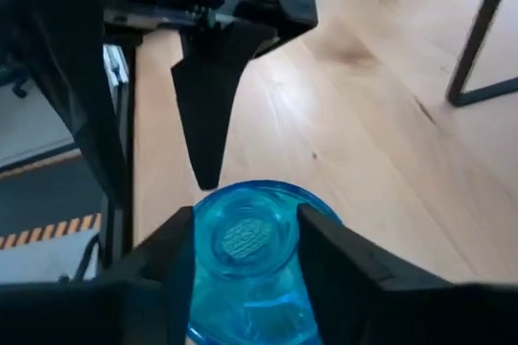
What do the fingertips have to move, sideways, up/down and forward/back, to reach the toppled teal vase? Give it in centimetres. left 0.2, down 1.4 and back 0.9
